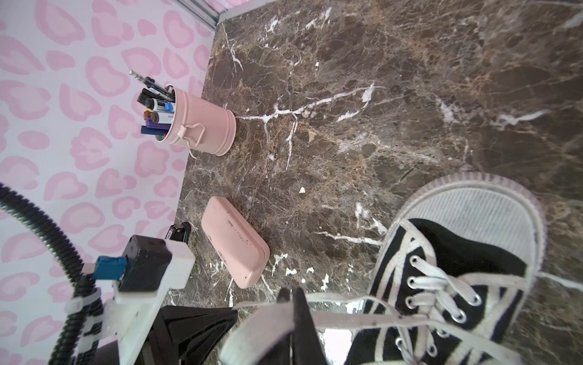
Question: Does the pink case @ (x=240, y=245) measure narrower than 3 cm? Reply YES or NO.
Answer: NO

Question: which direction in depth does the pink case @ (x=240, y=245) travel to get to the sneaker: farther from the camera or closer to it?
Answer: Closer

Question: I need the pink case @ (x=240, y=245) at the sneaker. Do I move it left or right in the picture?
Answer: Right

